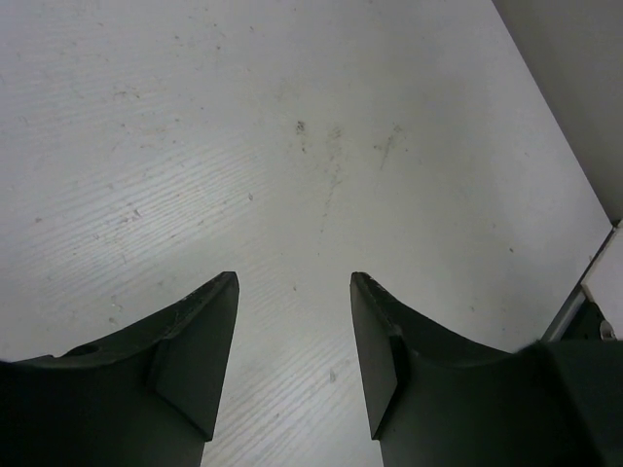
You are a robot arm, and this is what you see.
Input: What's the range from the camera to the spot at <465, 62>? Give it in millimeters.
Output: 406 mm.
Input: How far is the spot at <125, 370> from where the picture was taken? Give it in millimeters.
Output: Somewhere near 61 mm.
Input: Who's farther from the camera here, the spot at <67, 47> or the spot at <274, 141>?
Output: Farther: the spot at <274, 141>
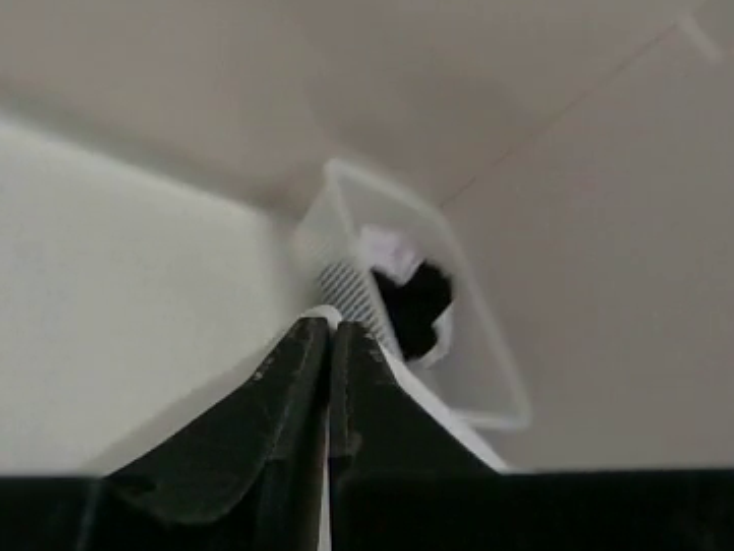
Input: What's the range from the camera to the spot at <287, 409>? Give it in millimeters.
Output: 99 mm.
Input: How far is the spot at <570, 293> from where the picture was taken? Give it in millimeters.
Output: Somewhere near 989 mm.
Input: Who's farther from the camera here, the spot at <674, 434> or the spot at <299, 360>?
Output: Farther: the spot at <674, 434>
